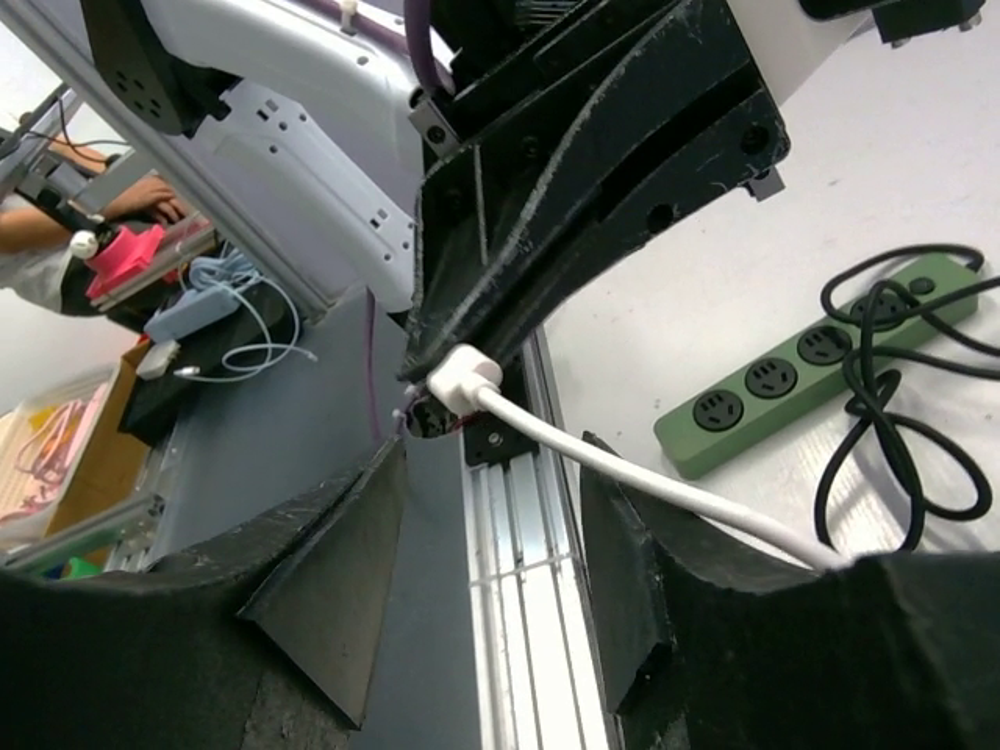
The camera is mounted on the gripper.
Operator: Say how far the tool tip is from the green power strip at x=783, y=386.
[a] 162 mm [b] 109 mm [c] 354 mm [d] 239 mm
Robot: [c] 354 mm
